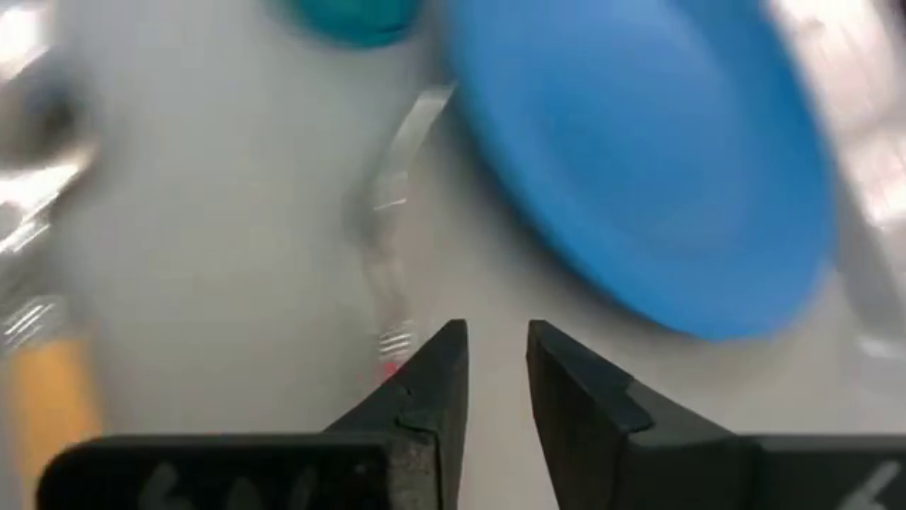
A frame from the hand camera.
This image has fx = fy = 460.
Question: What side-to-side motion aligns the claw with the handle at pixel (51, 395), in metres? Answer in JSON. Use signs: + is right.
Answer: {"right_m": -0.101}

